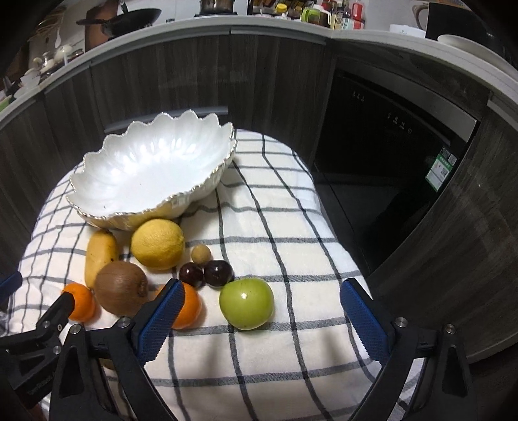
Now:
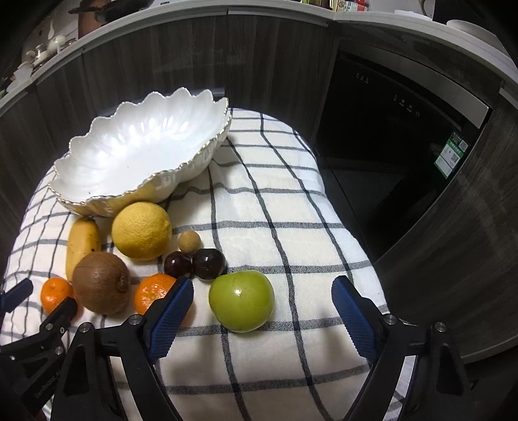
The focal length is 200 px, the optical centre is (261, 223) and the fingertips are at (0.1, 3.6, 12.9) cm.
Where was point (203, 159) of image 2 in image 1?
[212, 182]
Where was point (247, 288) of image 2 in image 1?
[251, 292]
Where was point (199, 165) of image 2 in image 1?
[209, 188]
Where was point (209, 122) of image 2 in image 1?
[216, 146]
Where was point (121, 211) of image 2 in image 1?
[140, 227]
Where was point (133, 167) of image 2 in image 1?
[145, 185]
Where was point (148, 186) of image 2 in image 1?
[166, 206]
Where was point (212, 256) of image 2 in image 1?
[221, 266]
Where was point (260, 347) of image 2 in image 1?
[262, 343]
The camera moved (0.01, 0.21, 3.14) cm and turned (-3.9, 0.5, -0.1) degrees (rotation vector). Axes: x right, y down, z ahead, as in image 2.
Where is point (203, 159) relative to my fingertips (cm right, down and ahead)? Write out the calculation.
Match in image 1: (212, 182)
Lens distortion: small
Corrected for the turn = (212, 182) rotated by (3.9, -0.5, 0.1) degrees = (209, 167)
Parallax in y = 167 - 159 = 8 px, too small to triangulate
Depth by eye ~ 19.2 cm
Right of the camera ~ -6.0 cm
Down from the camera ~ -6.5 cm
Offset = (right, down, depth) - fingertips = (-6.0, -6.5, 19.2) - (0.1, 3.6, 12.9) = (-6.1, -10.1, 6.3) cm
Between the fingers? no
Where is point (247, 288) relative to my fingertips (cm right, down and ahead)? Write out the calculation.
Match in image 1: (251, 292)
Lens distortion: too large to triangulate
Depth by eye ~ 12.7 cm
Right of the camera ~ -0.9 cm
Down from the camera ~ 4.3 cm
Offset = (right, down, depth) - fingertips = (-0.9, 4.3, 12.7) - (0.1, 3.6, 12.9) = (-1.0, 0.7, -0.2) cm
Between the fingers? yes
